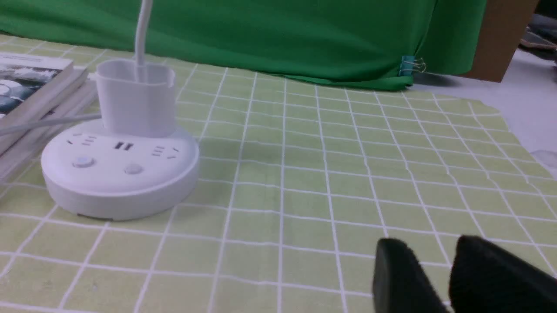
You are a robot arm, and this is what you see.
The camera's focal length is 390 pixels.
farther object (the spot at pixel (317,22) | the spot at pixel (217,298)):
The spot at pixel (317,22).
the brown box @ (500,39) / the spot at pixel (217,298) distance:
67.7 cm.
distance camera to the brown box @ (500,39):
70.1 cm.
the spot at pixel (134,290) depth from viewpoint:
27.9 cm.
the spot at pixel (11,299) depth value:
25.9 cm.
